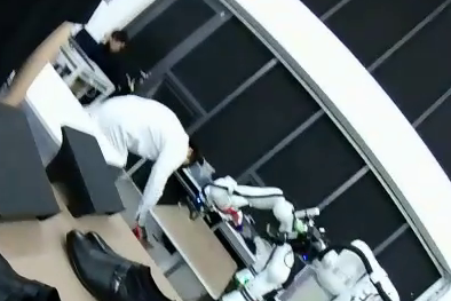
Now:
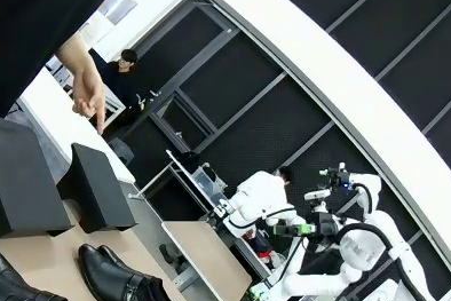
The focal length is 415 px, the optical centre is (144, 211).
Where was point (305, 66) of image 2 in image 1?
[296, 54]
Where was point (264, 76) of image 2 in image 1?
[255, 61]
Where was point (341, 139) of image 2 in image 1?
[330, 127]
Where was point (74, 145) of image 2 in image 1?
[65, 128]
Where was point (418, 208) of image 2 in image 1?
[404, 200]
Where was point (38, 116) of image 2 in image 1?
[27, 96]
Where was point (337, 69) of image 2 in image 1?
[329, 58]
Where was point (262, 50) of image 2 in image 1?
[255, 36]
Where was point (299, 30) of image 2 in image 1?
[293, 17]
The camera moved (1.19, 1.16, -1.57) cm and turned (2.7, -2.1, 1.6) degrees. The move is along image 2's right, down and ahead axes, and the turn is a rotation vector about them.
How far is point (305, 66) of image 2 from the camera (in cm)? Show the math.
Match in image 1: (296, 54)
Lens distortion: too large to triangulate
Depth by eye ≈ 406.1 cm
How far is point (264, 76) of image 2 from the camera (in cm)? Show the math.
Match in image 1: (255, 61)
Lens distortion: too large to triangulate
Depth by eye ≈ 447.8 cm
